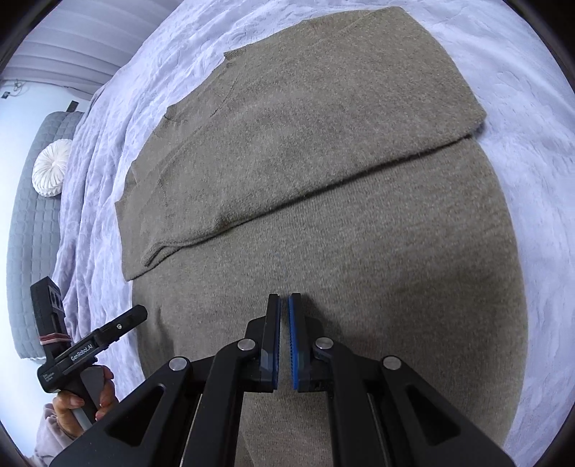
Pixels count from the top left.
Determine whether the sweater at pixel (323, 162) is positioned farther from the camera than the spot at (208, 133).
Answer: No
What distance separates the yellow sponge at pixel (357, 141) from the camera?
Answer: Not in the image
